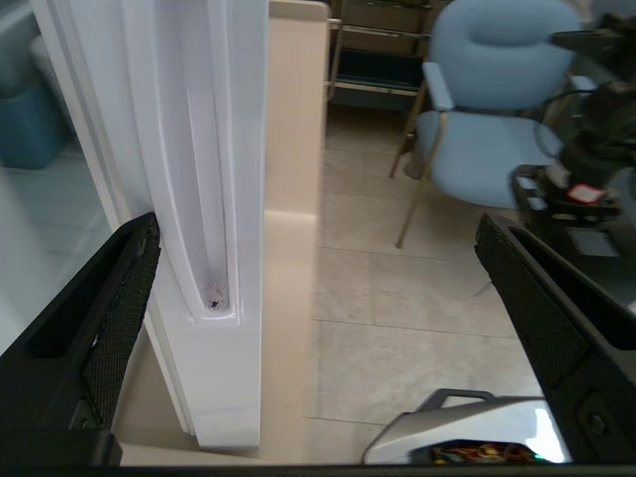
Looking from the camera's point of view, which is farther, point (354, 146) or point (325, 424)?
point (354, 146)

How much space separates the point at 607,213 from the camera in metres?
0.658

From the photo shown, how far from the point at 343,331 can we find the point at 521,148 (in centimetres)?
89.1

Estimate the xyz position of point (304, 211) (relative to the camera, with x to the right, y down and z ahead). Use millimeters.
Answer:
(-16, -31, 486)

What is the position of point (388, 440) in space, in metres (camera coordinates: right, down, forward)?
(0.169, 0.488, 1.048)

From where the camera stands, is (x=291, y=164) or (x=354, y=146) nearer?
(x=291, y=164)

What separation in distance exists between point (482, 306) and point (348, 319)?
50.1 cm

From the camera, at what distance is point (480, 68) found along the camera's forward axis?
1567 mm

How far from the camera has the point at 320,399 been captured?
1.225m

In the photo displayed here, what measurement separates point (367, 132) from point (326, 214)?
2.119ft

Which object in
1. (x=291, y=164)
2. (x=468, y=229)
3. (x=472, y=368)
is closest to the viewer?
(x=291, y=164)

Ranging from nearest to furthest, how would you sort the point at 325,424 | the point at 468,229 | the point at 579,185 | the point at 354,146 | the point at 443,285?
the point at 579,185
the point at 325,424
the point at 443,285
the point at 468,229
the point at 354,146

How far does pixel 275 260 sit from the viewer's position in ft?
1.418

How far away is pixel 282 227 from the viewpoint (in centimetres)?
46.5

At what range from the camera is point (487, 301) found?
5.218 ft

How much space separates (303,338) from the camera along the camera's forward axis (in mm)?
374

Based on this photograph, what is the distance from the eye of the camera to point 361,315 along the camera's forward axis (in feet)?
4.779

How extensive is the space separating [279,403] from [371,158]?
5.911 ft

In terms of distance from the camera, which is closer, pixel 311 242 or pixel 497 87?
pixel 311 242

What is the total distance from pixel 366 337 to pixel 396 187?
78.1 cm

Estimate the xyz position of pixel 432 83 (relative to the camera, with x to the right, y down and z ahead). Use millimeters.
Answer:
(354, -485, 1382)

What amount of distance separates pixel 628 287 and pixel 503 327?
0.989m

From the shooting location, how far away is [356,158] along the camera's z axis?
202.4cm
